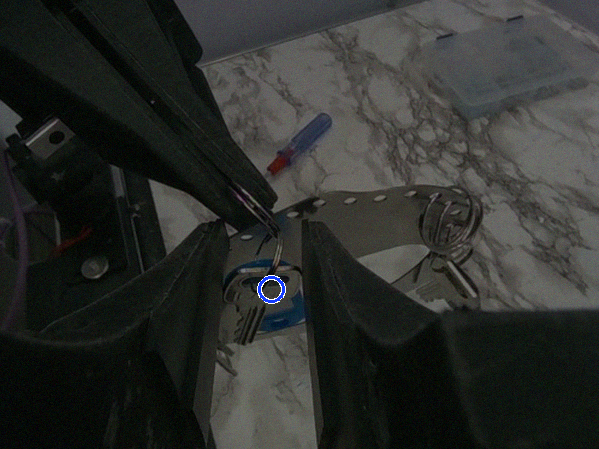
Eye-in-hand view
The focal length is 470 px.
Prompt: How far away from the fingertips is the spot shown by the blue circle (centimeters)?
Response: Close to 2.5 cm.

